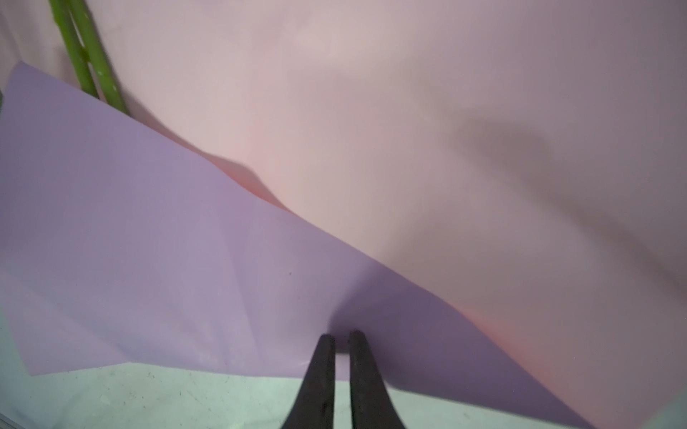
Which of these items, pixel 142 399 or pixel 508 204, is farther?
pixel 142 399

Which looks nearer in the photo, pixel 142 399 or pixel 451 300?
pixel 451 300

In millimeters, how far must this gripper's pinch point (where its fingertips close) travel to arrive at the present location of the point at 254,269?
44

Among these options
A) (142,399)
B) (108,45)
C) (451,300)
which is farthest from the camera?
(142,399)

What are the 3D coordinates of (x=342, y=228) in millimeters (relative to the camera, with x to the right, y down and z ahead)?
(1, 7, 85)

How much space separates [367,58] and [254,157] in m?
0.049

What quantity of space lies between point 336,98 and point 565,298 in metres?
0.085

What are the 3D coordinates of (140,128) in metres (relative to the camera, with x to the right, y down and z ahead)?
(-0.084, -0.032, 0.102)

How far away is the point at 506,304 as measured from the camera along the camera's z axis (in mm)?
73

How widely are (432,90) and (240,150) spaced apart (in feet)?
0.223

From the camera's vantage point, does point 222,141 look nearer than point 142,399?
Yes

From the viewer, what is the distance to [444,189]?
7.1cm

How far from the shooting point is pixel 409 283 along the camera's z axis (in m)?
0.081

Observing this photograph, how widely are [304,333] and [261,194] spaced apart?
5.7 centimetres

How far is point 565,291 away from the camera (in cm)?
6.7

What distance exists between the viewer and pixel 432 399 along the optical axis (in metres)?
0.090

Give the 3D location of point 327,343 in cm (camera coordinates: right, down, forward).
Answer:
(-0.4, 4.5, 8.5)

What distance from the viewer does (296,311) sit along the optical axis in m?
0.100

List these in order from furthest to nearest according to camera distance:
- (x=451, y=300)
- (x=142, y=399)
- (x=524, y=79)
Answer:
(x=142, y=399), (x=451, y=300), (x=524, y=79)

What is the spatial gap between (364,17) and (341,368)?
0.117 metres

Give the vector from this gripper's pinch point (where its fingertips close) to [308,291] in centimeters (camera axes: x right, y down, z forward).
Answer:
(-1.1, -2.0, 0.1)

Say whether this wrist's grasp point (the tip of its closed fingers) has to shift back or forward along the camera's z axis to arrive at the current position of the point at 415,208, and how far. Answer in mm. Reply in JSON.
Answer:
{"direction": "back", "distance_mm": 19}

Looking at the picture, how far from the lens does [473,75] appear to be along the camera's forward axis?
0.202ft

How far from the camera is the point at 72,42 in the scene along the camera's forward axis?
9.9 centimetres

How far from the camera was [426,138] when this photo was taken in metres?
0.069

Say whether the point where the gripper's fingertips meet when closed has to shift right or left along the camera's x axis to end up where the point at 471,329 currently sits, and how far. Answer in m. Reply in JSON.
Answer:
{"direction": "right", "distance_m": 0.044}

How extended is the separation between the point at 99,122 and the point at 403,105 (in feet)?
0.435
